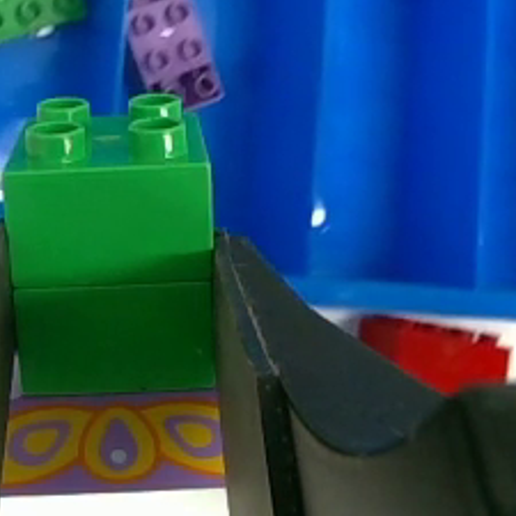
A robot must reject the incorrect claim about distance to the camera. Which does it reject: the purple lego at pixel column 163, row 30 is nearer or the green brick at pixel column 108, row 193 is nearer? the purple lego is nearer
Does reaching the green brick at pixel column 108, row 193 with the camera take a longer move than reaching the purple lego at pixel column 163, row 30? no
